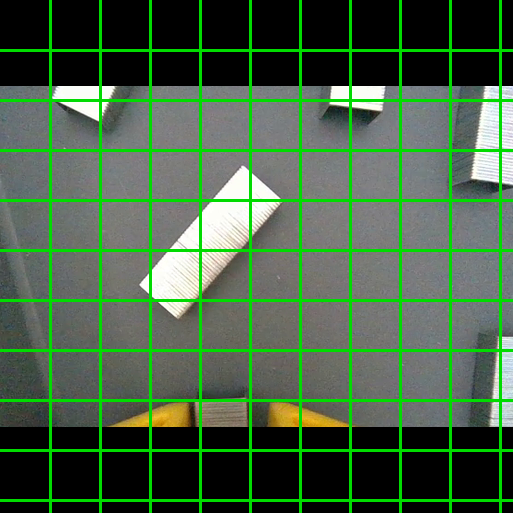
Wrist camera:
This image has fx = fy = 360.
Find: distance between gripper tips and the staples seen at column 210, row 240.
approximately 4.7 cm

